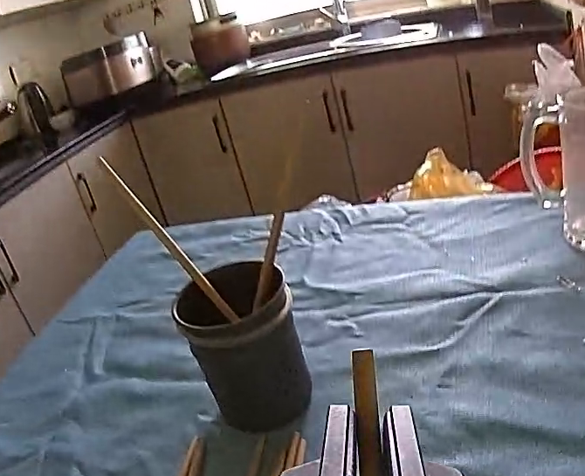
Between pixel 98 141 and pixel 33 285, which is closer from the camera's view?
pixel 33 285

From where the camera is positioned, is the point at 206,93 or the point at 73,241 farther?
the point at 206,93

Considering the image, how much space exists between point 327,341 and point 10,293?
109.6cm

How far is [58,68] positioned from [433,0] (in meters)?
1.596

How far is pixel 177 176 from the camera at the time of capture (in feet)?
6.096

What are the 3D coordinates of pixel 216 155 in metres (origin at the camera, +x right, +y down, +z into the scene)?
(-0.255, -0.275, 1.776)

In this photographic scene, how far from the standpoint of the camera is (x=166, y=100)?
173.3cm

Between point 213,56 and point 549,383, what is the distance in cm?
187.1

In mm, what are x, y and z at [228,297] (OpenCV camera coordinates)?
(-49, 44, 400)

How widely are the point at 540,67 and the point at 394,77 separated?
1.488ft

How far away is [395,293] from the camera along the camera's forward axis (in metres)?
0.494

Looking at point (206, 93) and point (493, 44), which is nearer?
point (493, 44)

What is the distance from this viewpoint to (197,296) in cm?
38.8

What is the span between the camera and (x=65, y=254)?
1.457 m

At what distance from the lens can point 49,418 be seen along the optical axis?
0.450 meters

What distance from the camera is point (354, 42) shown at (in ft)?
5.702

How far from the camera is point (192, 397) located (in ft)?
1.423

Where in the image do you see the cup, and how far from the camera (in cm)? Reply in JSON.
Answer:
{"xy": [251, 370], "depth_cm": 35.4}
